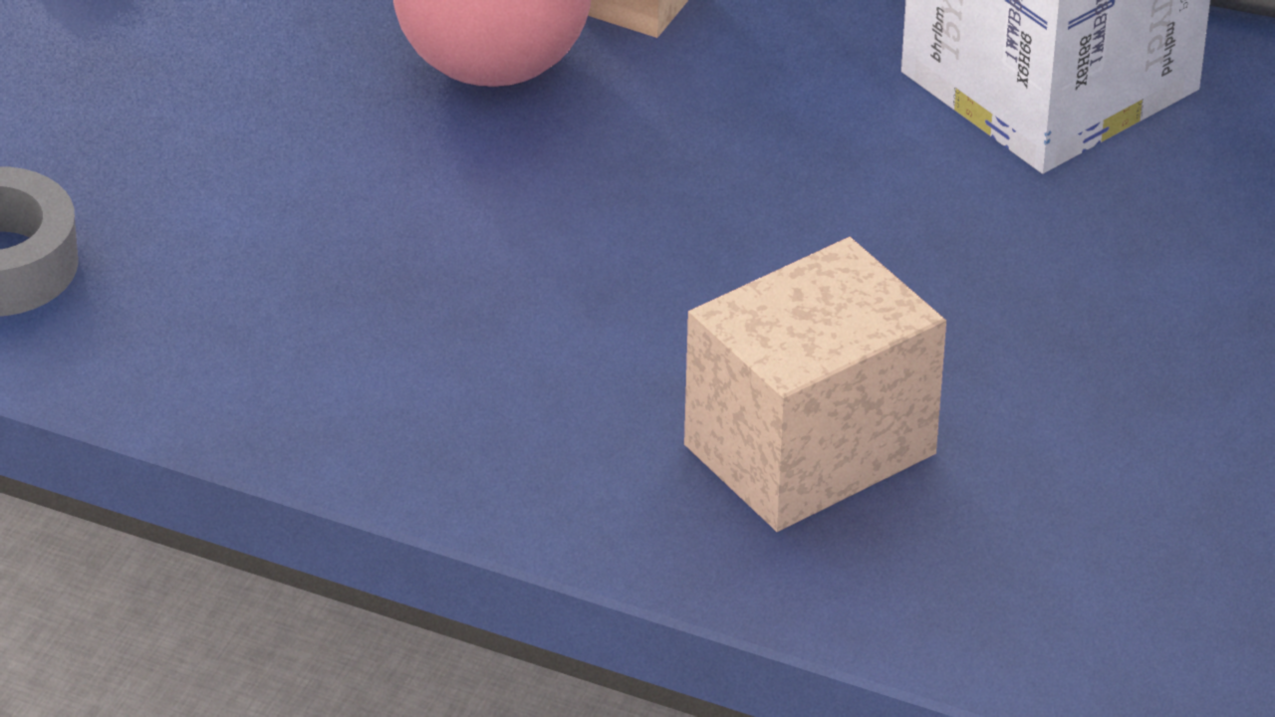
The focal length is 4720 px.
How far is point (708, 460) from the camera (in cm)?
144.5
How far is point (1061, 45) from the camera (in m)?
1.52
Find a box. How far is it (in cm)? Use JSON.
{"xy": [813, 382], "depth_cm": 139.4}
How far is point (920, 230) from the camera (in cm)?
153.4
